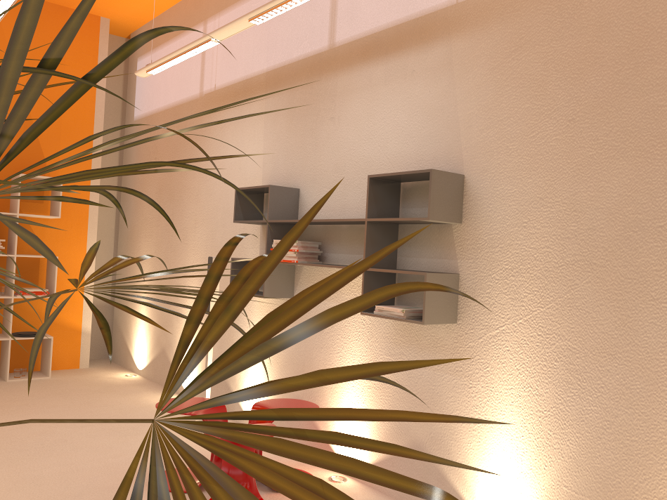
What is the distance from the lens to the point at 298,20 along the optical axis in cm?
459

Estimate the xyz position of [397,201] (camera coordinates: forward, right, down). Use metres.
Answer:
(3.65, 0.38, -0.29)

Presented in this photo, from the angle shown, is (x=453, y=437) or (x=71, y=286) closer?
(x=453, y=437)

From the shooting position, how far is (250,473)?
3.08ft

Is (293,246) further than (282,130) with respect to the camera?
No

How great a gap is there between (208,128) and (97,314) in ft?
14.0

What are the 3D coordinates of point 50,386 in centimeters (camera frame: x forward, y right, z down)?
(591, -266, 129)

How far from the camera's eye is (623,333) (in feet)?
8.49

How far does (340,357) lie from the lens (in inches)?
159

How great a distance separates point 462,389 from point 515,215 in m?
0.95

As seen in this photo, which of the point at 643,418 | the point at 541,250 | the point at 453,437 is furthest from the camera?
the point at 453,437

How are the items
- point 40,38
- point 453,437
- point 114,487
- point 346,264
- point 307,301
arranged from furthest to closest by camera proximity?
point 40,38 → point 346,264 → point 114,487 → point 453,437 → point 307,301

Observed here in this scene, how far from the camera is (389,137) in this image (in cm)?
376

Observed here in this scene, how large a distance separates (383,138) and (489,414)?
1.73 metres

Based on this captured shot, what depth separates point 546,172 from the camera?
291 cm

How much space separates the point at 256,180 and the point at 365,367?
13.1 feet

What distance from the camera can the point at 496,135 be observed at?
314 centimetres

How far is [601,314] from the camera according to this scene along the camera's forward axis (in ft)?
8.75

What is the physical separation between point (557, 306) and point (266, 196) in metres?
2.61

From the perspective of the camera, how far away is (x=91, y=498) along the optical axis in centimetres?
339

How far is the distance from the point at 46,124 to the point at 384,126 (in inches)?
114

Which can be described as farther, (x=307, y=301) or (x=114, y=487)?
(x=114, y=487)

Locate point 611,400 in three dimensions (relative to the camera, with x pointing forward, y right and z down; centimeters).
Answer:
(262, 117, 63)
